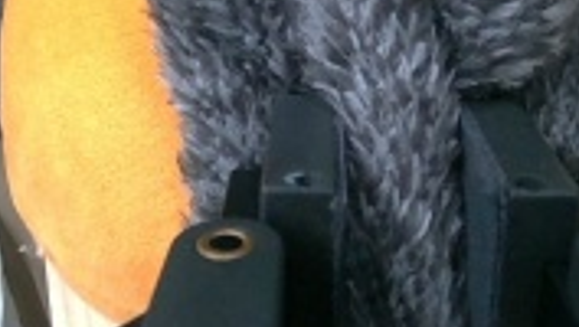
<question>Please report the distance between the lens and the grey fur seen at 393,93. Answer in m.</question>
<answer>About 0.082 metres.</answer>
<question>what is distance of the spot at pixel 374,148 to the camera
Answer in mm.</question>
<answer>The spot at pixel 374,148 sits about 83 millimetres away.</answer>
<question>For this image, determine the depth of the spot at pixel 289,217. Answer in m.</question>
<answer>The camera is 0.074 metres from the spot at pixel 289,217.</answer>
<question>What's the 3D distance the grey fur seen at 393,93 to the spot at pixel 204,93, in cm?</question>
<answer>Best guess: 2.5 centimetres.</answer>
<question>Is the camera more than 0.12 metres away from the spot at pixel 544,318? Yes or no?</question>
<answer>no</answer>
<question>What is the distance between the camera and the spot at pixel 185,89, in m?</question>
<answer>It's 0.091 metres away.</answer>
